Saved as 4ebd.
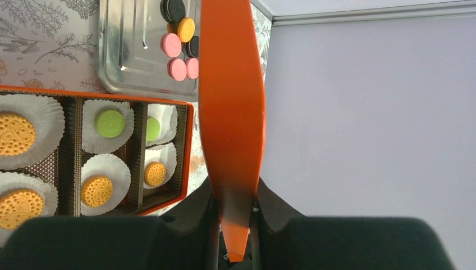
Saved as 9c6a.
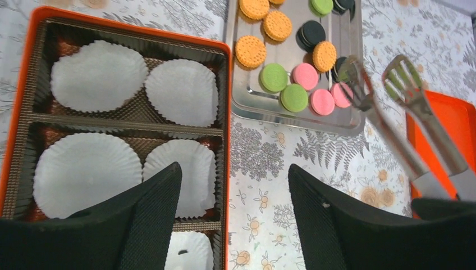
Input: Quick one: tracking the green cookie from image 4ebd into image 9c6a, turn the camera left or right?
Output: Right.
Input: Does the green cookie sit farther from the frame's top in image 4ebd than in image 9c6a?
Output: Yes.
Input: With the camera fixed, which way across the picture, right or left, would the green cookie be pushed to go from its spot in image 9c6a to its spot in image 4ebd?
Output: Left.
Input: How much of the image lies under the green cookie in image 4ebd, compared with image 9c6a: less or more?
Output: Less.
